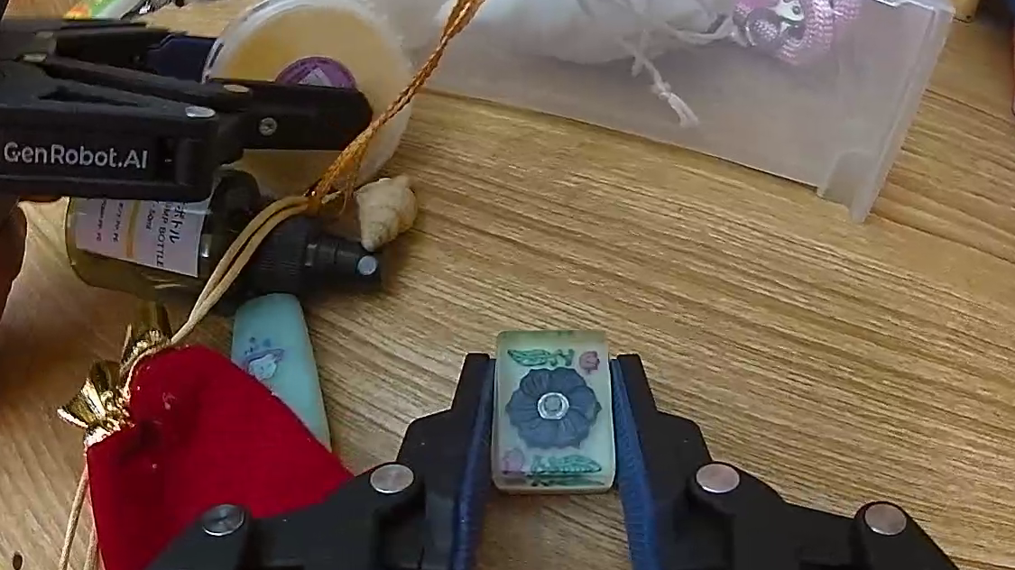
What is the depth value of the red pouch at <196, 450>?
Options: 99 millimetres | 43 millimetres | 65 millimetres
99 millimetres
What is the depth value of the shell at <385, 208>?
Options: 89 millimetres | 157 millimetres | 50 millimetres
157 millimetres
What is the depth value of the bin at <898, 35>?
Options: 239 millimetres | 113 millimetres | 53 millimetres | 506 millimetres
113 millimetres
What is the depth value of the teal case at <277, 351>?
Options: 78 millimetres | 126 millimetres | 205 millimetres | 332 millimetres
126 millimetres
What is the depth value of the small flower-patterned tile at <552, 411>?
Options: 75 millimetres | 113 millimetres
113 millimetres
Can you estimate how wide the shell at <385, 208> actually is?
19 millimetres
